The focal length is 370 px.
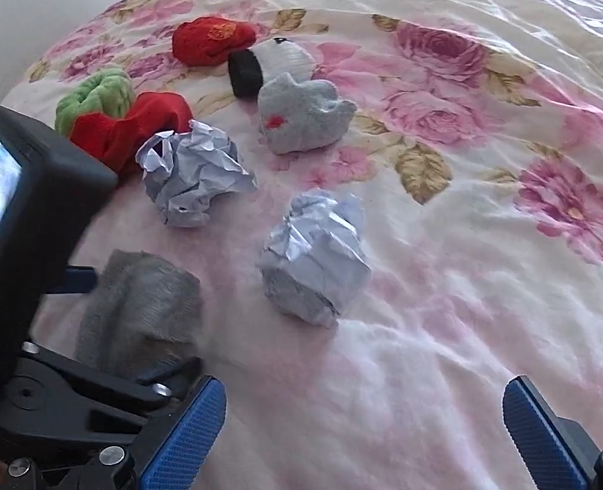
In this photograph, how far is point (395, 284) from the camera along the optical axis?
0.195 m

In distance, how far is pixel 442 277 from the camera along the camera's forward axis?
0.195 metres

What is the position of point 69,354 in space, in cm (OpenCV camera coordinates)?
(-14.8, 6.2, 19.1)

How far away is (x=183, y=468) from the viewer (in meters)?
0.080

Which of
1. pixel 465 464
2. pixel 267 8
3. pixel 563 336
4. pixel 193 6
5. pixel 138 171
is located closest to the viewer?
pixel 465 464

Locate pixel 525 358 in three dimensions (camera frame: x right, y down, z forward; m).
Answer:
(0.114, 0.057, 0.159)

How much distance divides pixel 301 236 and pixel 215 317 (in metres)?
0.075

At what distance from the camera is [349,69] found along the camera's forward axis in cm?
31.2

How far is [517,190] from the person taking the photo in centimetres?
22.1

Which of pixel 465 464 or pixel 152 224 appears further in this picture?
pixel 152 224

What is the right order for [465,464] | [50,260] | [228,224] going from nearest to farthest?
[50,260]
[465,464]
[228,224]

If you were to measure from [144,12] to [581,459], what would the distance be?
0.663m

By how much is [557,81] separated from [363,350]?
31.0cm

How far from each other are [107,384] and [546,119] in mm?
346

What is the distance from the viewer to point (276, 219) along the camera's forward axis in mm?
222

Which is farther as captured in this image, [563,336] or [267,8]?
[267,8]

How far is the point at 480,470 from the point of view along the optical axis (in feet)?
0.428

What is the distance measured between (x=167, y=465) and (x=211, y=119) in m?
0.267

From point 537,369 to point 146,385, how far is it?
0.623ft

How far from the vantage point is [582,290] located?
17.3cm

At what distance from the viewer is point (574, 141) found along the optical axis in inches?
9.30

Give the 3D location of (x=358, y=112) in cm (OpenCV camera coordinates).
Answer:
(4.2, -10.4, 27.5)

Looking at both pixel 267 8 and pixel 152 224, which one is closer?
pixel 152 224
